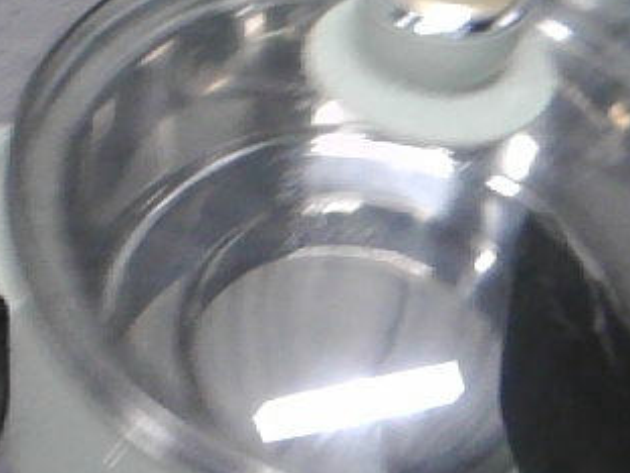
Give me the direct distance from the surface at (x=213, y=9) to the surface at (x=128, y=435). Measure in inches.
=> 6.9 in
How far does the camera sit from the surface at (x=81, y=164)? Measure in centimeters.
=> 29.9 cm
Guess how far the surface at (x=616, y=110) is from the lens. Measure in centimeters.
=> 34.1 cm
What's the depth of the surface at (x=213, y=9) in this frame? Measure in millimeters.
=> 353 mm
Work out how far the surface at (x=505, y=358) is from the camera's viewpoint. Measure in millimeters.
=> 122 mm
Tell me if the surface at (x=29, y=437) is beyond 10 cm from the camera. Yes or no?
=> yes
